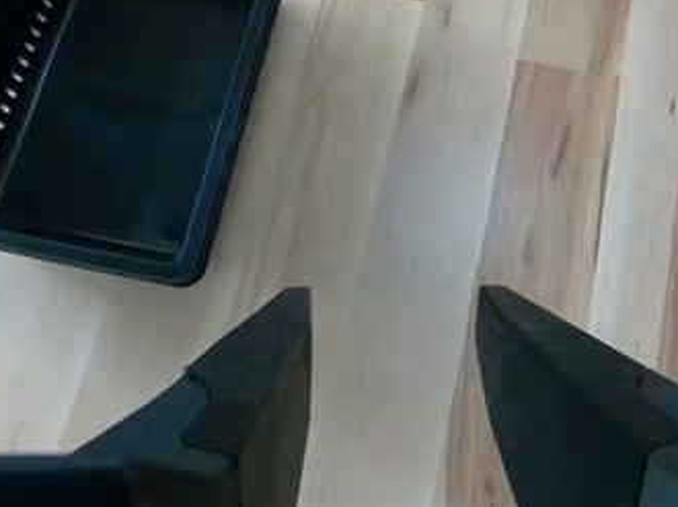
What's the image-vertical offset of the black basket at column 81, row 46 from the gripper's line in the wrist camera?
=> That's 2.4 cm up, gripper frame.
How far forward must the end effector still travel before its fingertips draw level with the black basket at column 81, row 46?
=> Roughly 19.2 cm ahead of the tips.
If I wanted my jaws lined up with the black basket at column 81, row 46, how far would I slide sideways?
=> Approximately 12.2 cm to the left.
